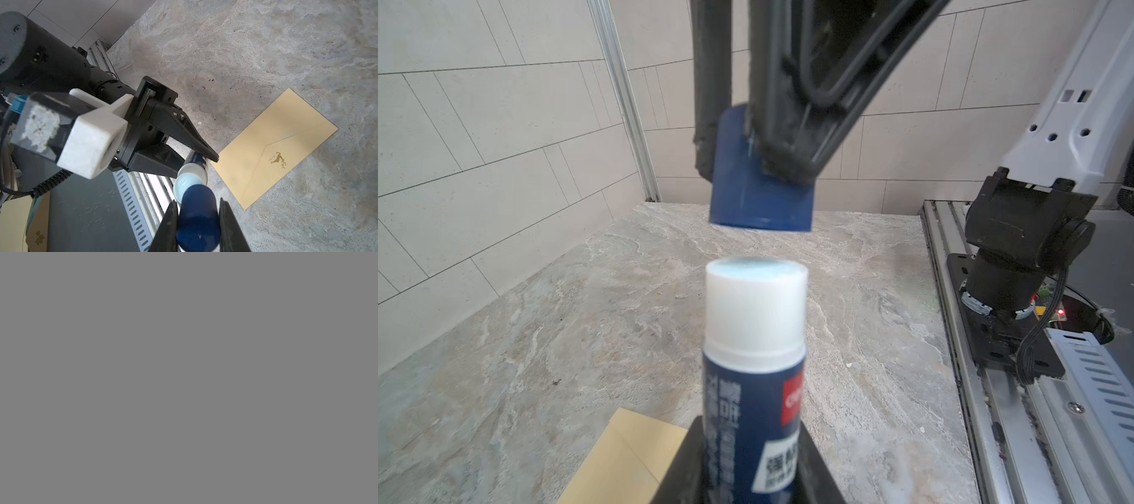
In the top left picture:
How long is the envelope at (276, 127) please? 0.221 m.
